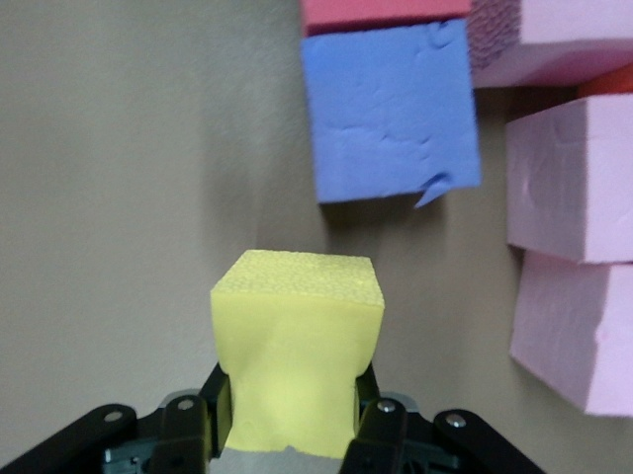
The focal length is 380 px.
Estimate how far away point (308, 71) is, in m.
0.137
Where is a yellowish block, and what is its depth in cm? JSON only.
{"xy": [298, 316], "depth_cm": 12.8}
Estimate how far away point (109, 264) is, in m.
0.199
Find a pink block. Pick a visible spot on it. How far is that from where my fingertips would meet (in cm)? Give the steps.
Where the fingertips would meet: pixel (295, 385), depth ≈ 16.4 cm
Pink block: pixel (570, 150), depth ≈ 15.1 cm
Ahead = object depth − fingertip depth = 15.1 − 16.4 = -1.3 cm
Right of the fingertips ≈ 11.0 cm
Down from the fingertips ≈ -9.8 cm
Total distance = √(ahead² + right² + down²) = √((-1.3)² + 11.0² + (-9.8)²) = 14.8 cm
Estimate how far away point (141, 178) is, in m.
0.194
